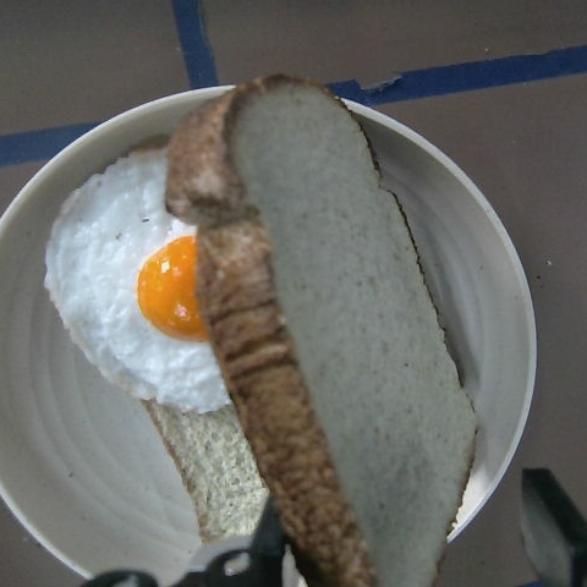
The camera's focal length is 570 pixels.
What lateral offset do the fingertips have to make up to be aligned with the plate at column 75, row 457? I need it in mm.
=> 121 mm left.
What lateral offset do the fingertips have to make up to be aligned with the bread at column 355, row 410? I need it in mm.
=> 15 mm left.
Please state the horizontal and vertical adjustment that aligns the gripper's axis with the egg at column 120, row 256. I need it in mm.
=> Move the gripper 91 mm left and 67 mm up.
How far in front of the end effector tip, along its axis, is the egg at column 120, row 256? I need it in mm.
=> Around 29 mm to go.
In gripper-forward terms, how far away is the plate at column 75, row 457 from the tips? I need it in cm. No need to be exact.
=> About 5 cm, forward only.
